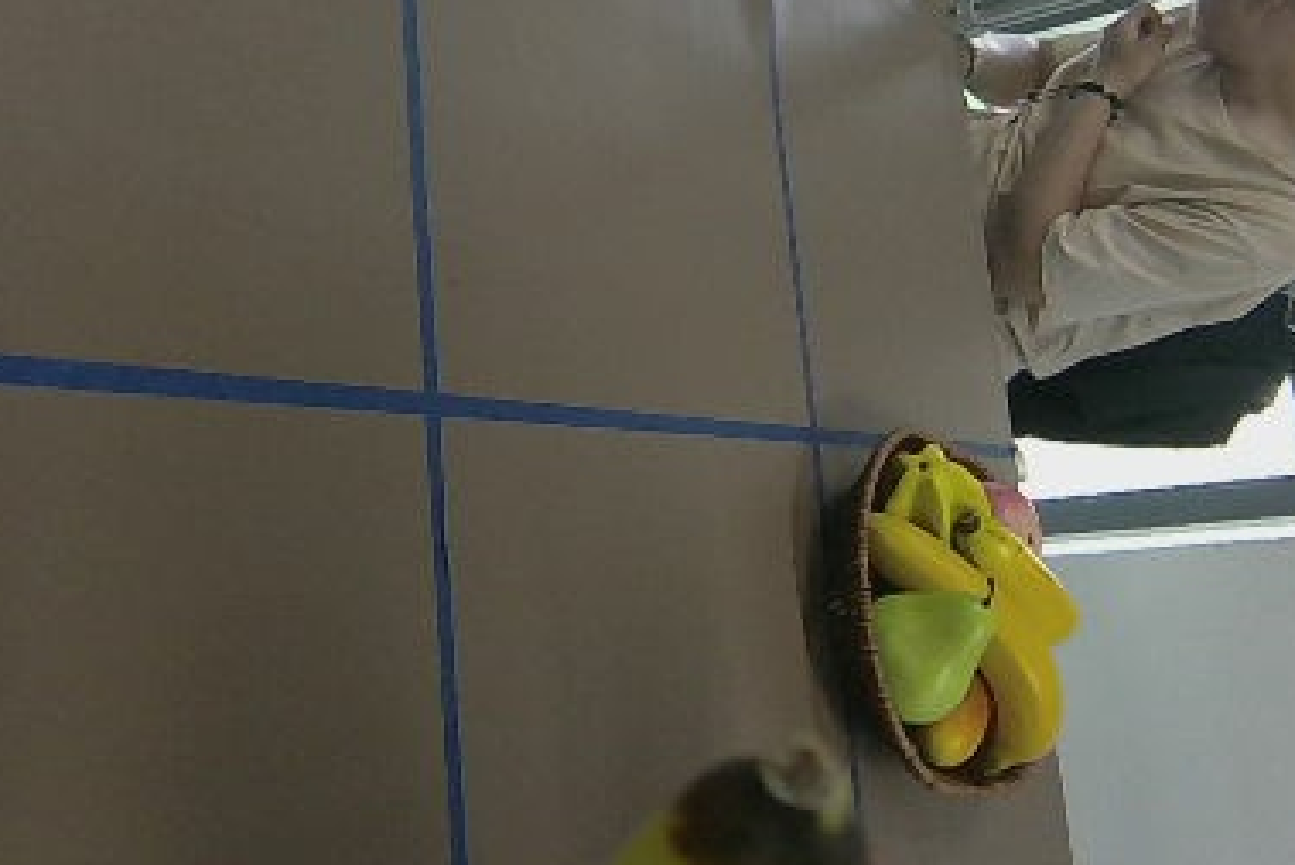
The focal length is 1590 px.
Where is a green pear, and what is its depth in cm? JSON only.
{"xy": [927, 634], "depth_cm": 94.7}
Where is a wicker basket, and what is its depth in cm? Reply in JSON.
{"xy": [845, 524], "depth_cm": 101.2}
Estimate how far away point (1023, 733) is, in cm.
101.0
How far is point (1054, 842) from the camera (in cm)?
123.3
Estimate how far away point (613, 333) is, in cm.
84.0
